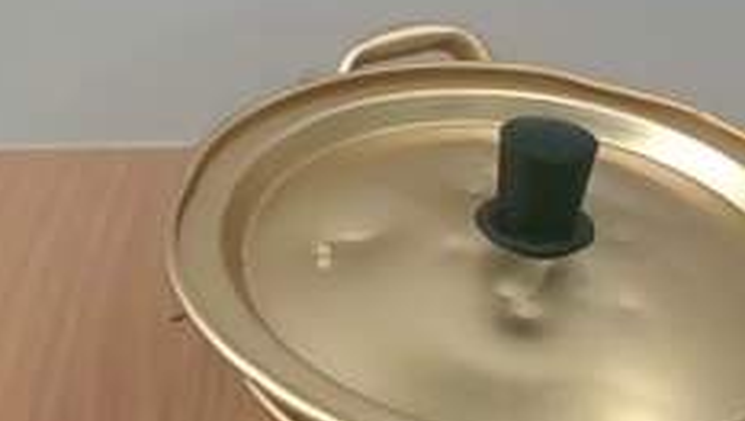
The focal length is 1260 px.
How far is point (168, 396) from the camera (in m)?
0.360
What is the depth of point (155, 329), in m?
0.388
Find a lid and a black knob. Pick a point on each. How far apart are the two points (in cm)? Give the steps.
Lid: at (592, 297), depth ≈ 27.3 cm
Black knob: at (537, 216), depth ≈ 28.2 cm
Offset across the image ≈ 2.1 cm
Depth offset = 28.2 - 27.3 = 0.9 cm
Straight-line distance = √(offset across the image² + depth offset²) = √(2.1² + 0.9²) = 2.3 cm
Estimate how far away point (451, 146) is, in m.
0.336
